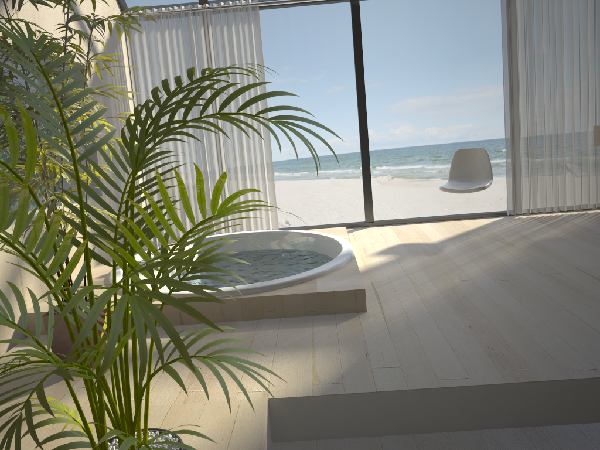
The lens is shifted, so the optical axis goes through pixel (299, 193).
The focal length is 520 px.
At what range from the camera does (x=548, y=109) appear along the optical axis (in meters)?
4.56

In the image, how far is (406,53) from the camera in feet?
47.5

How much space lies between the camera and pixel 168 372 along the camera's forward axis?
1.06 metres

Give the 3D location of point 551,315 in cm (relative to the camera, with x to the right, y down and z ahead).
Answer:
(119, 57, 245)

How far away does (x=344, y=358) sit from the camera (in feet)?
7.16

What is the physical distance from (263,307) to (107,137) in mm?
1637

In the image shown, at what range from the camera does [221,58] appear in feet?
15.1

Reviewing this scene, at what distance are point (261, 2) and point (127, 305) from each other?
3.74 metres

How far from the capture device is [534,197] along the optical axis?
4669mm

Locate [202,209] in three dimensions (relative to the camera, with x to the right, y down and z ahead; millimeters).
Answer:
(-190, 30, 1012)

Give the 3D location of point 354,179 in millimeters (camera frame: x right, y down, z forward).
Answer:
(1579, -416, 15107)

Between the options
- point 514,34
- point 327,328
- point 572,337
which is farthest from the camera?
point 514,34

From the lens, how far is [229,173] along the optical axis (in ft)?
15.4

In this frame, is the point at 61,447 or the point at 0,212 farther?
the point at 61,447

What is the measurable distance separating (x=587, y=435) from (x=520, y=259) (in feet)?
5.55

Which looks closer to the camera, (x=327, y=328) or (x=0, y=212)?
(x=0, y=212)

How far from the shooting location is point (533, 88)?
452 cm

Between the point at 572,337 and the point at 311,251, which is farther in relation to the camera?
the point at 311,251

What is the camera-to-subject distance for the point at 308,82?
14739 millimetres

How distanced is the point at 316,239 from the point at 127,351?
2.86 m

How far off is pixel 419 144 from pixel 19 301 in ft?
46.8

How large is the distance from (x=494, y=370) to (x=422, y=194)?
13271 millimetres

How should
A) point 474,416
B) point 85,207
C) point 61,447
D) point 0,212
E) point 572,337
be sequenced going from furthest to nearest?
1. point 572,337
2. point 474,416
3. point 85,207
4. point 61,447
5. point 0,212
